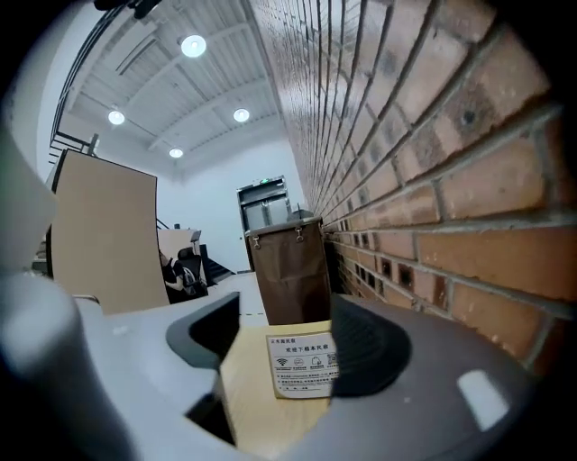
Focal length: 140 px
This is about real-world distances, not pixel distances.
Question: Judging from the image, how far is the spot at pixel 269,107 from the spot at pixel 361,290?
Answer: The straight-line distance between the spot at pixel 269,107 and the spot at pixel 361,290 is 6194 mm.

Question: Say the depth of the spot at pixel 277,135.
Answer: The camera is separated from the spot at pixel 277,135 by 4708 mm.

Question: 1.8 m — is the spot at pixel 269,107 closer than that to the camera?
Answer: No.

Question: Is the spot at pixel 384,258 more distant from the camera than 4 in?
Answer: Yes.

